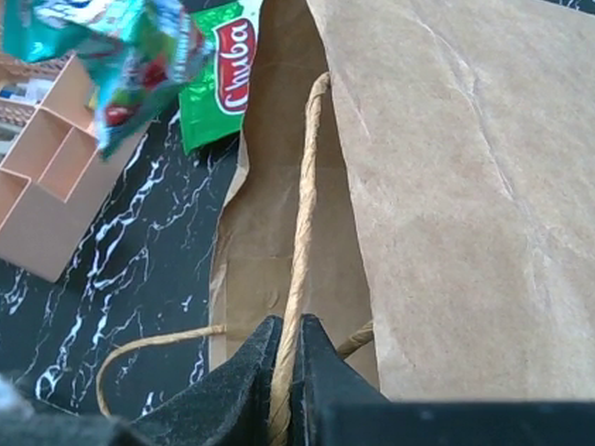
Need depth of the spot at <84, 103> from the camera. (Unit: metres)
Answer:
0.657 metres
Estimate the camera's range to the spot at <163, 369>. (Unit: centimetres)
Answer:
50.1 centimetres
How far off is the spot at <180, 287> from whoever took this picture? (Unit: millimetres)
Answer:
538 millimetres
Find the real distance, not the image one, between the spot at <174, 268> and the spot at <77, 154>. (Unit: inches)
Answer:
7.2 inches
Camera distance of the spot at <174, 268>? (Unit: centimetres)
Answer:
55.1 centimetres
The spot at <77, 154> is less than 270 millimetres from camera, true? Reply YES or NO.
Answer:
NO
